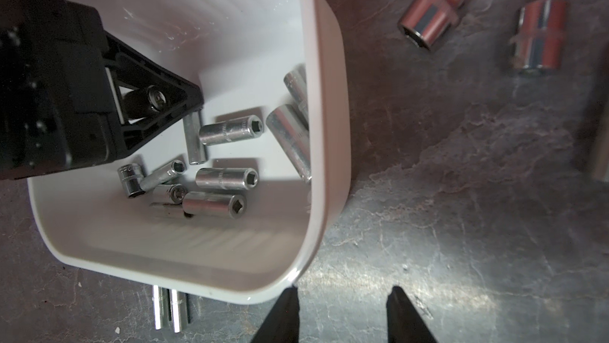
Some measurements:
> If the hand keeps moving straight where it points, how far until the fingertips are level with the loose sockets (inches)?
about 3.8 inches
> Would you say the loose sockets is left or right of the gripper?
left
